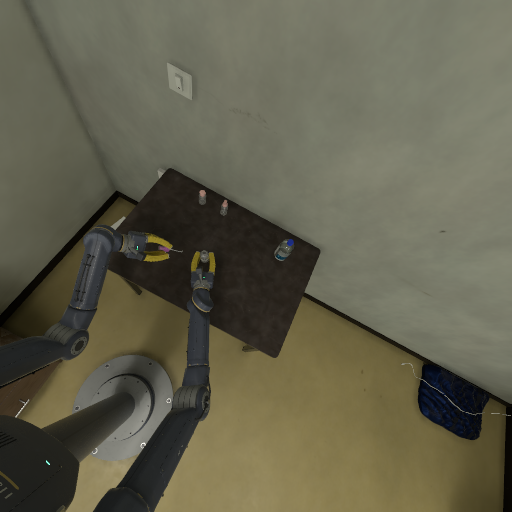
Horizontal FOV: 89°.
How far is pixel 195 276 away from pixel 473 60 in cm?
101.0

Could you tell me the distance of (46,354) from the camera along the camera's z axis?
726 millimetres

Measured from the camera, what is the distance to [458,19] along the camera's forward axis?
502 mm

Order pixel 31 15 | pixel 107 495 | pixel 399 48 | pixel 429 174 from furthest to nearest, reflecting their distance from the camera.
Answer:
pixel 31 15
pixel 429 174
pixel 399 48
pixel 107 495

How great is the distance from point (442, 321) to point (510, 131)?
1149 millimetres

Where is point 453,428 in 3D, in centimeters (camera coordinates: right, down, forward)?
(141.7, 123.8, 185.4)

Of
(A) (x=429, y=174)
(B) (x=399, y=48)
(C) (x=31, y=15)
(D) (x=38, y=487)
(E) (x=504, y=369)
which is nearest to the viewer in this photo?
(D) (x=38, y=487)

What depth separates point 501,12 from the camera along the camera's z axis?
1.549ft

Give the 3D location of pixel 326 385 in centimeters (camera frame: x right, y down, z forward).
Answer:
(49.8, 91.5, 182.4)

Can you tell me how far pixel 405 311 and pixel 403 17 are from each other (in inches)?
55.82

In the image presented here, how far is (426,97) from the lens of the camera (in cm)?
62.7

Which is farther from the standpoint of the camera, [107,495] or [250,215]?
[250,215]

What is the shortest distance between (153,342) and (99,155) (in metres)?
1.230

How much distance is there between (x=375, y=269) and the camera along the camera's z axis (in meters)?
1.313

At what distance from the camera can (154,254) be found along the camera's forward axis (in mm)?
1016

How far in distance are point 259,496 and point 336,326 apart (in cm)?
116.0

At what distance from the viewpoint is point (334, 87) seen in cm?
69.9

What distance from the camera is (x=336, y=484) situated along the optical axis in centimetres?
162.4

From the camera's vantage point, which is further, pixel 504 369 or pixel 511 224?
pixel 504 369

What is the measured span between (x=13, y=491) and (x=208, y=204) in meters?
1.129

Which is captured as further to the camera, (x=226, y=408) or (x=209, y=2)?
(x=226, y=408)

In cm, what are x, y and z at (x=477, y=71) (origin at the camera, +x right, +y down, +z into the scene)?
(47.2, -39.3, 55.0)

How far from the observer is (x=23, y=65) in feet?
3.274
